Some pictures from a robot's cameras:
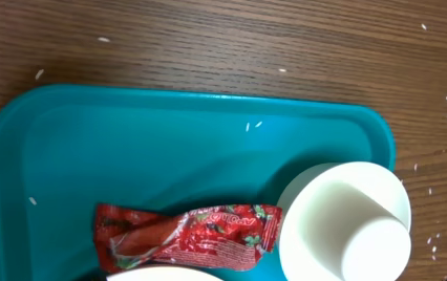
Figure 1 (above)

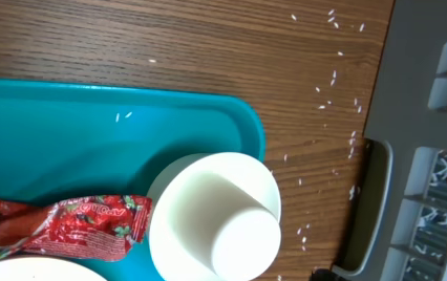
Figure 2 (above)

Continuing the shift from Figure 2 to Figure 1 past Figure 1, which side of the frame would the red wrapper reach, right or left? Right.
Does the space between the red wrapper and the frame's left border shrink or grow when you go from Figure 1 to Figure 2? Shrink.
